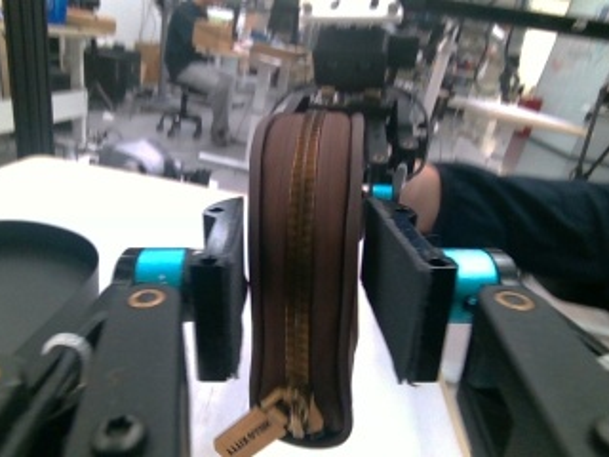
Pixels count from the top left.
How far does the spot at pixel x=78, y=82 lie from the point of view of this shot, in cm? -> Roughly 244.1 cm
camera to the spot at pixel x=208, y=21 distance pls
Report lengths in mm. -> Roughly 2418 mm
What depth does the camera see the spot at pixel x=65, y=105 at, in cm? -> Roughly 225.7 cm
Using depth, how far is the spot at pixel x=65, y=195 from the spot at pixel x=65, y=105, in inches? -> Roughly 85.3 in
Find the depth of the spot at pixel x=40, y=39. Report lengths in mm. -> Roughly 1117 mm
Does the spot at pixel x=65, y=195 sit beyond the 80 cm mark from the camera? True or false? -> False
